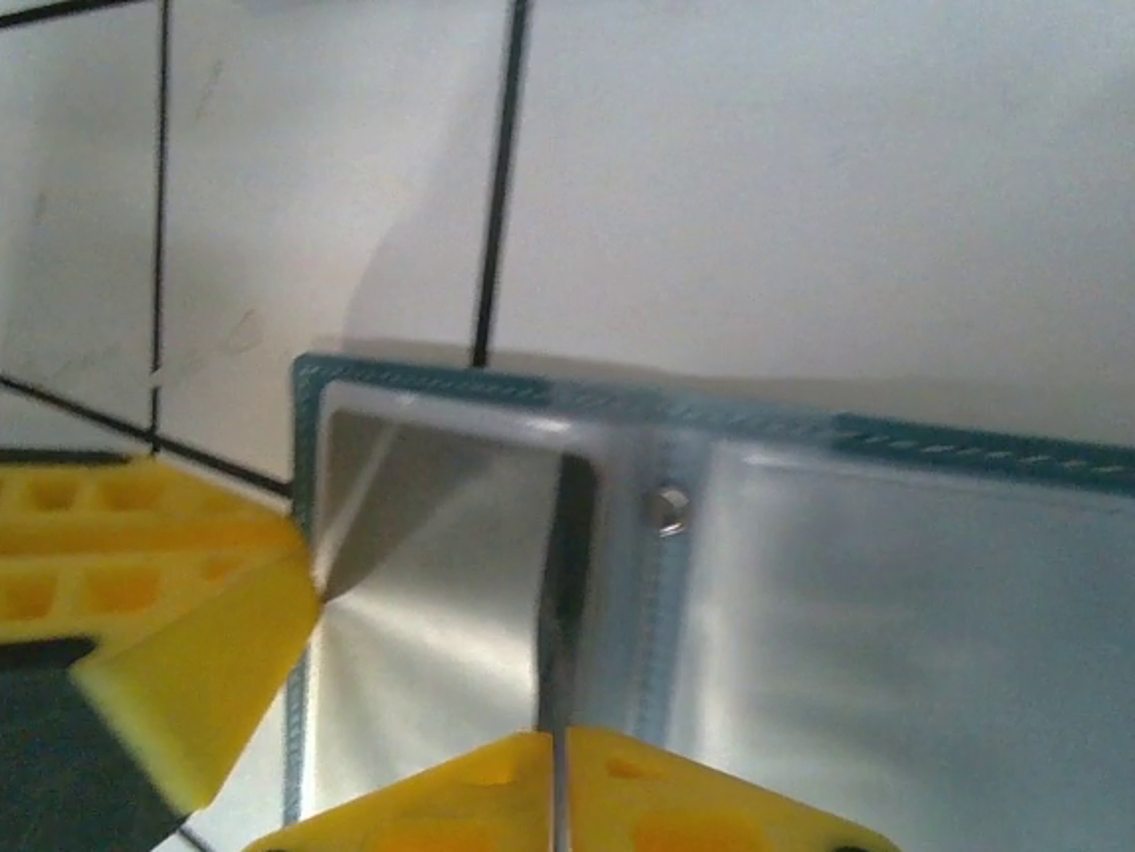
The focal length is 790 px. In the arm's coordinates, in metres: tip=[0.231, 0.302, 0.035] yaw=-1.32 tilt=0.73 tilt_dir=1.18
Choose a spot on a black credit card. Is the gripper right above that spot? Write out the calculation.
Black credit card: pixel (565, 575)
Going straight down, the gripper lands at: (650, 716)
Error right in the picture: about -0.014 m
Error up in the picture: about 0.019 m
Picture right, in the arm's axes = (cos(yaw), sin(yaw)) = (cos(-1.32), sin(-1.32)) = (0.248, -0.969)
Picture up, in the arm's axes = (-sin(yaw), cos(yaw)) = (0.969, 0.248)
Move = error right * picture right + error up * picture up = -0.014 * (0.248, -0.969) + 0.019 * (0.969, 0.248) = (0.015, 0.018) m
New position = tip + move = (0.231, 0.302) + (0.015, 0.018) = (0.246, 0.320) m
Distance to move = sqrt(0.015^2 + 0.018^2) = 0.023 m
Lined up (within 0.02 m)? 0.023 >= 0.02, so no
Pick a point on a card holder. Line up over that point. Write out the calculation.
Card holder: pixel (1017, 452)
Going straight down, the gripper lands at: (650, 716)
Error right in the picture: about 0.045 m
Error up in the picture: about 0.037 m
Picture right, in the arm's axes = (cos(yaw), sin(yaw)) = (cos(-1.32), sin(-1.32)) = (0.248, -0.969)
Picture up, in the arm's axes = (-sin(yaw), cos(yaw)) = (0.969, 0.248)
Move = error right * picture right + error up * picture up = 0.045 * (0.248, -0.969) + 0.037 * (0.969, 0.248) = (0.047, -0.034) m
New position = tip + move = (0.231, 0.302) + (0.047, -0.034) = (0.278, 0.268) m
Distance to move = sqrt(0.047^2 + (-0.034)^2) = 0.058 m
Lined up already (within 0.02 m)? 0.058 >= 0.02, so no
